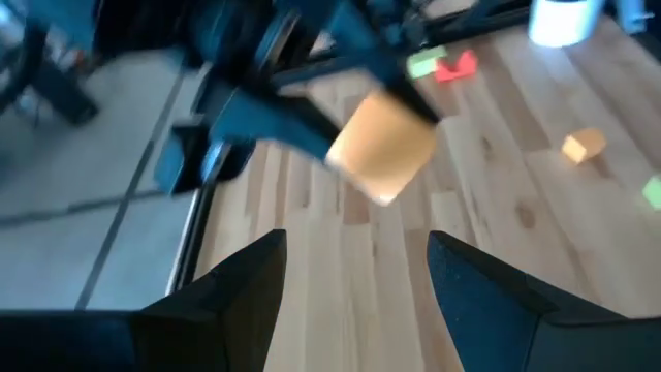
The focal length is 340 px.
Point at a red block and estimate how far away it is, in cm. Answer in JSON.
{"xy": [467, 62], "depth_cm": 59.4}
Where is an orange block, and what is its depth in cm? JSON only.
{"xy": [584, 145], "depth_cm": 42.1}
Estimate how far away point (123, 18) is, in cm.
12.8
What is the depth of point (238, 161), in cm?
20.7
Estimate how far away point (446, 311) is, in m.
0.094
